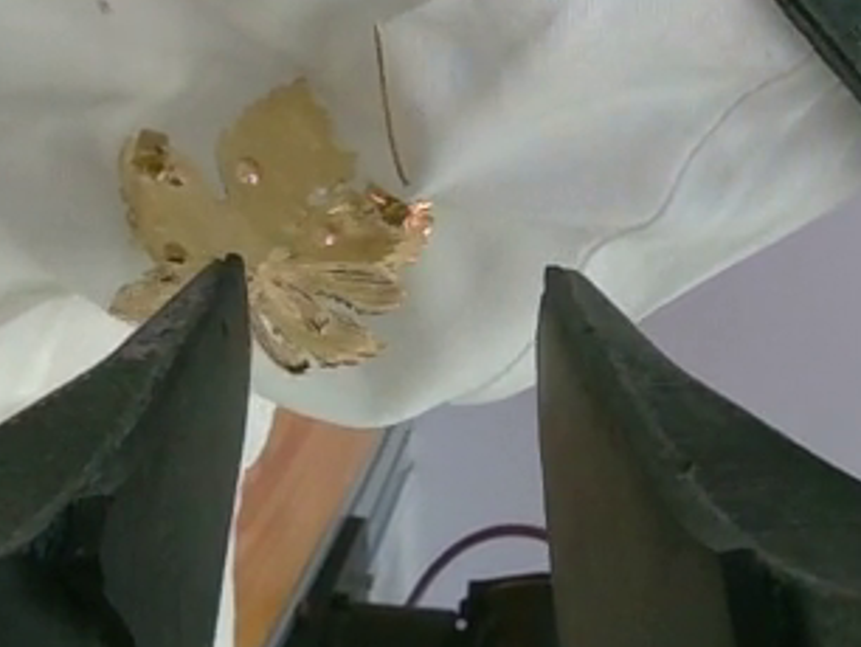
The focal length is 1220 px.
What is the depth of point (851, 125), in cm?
16.7
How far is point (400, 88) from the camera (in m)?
0.15
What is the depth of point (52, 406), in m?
0.10
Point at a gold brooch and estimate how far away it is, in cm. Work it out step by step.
Location: (319, 234)
Edges: (121, 170), (411, 262)
Apparent size = √((411 − 121)² + (262 − 170)²) = 304 px
Physical size ≈ 4.1 cm
Depth = focal length × physical size ÷ apparent size = 1220 × 4.1 ÷ 304 = 16.5 cm
